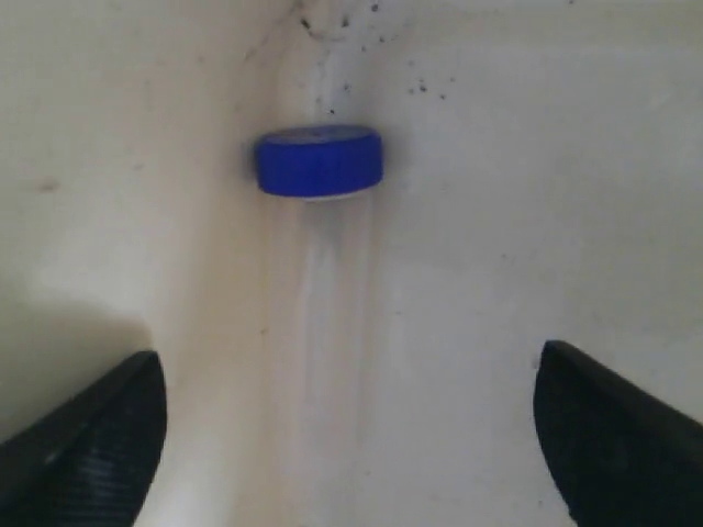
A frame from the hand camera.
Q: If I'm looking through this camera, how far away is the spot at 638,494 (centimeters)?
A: 7.2 cm
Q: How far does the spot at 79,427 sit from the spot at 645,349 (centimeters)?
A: 12.6 cm
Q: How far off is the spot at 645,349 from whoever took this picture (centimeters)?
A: 13.6 cm
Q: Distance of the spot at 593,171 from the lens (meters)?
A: 0.130 m
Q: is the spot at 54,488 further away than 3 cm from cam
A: yes
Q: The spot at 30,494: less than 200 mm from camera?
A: yes
